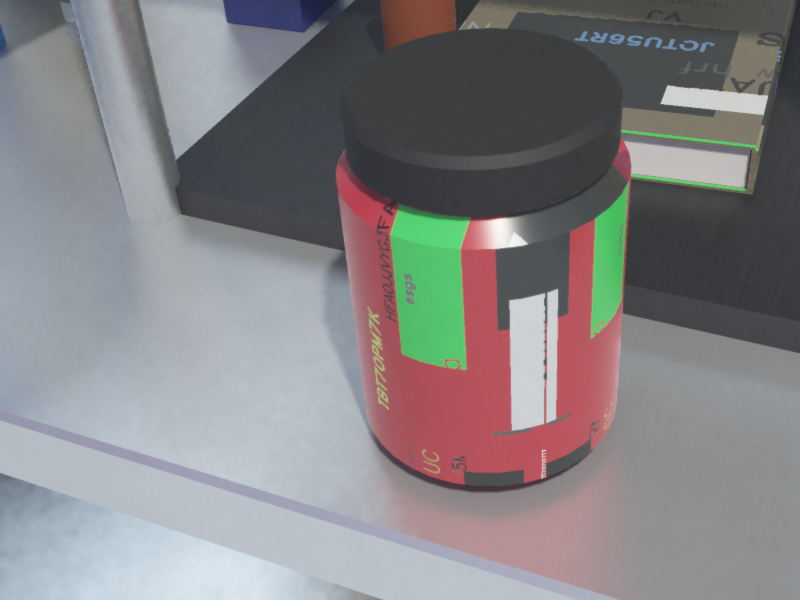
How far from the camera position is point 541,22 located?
438mm

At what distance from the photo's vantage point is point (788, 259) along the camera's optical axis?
0.339 metres

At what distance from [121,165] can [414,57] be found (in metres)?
0.156

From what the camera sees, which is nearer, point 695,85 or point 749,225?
point 749,225

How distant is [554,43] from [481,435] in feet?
0.312

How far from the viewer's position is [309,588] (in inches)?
41.58

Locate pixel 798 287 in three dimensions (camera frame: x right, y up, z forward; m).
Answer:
(0.116, 0.004, 0.328)

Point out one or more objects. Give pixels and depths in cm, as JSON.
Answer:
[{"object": "jar", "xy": [486, 250], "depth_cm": 23.8}]

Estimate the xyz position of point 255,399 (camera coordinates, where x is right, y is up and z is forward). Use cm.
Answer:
(-4.2, -2.9, 32.5)

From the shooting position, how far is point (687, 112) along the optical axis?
37.6 centimetres

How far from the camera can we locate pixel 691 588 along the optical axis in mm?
263

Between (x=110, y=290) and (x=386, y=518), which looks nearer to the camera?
(x=386, y=518)

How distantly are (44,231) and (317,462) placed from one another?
15.9 centimetres

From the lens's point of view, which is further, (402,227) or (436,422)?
(436,422)

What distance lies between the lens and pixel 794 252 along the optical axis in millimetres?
341

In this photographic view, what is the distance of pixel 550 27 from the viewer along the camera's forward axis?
43.4 centimetres

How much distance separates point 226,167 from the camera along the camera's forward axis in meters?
0.405

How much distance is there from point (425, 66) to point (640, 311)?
11.7cm
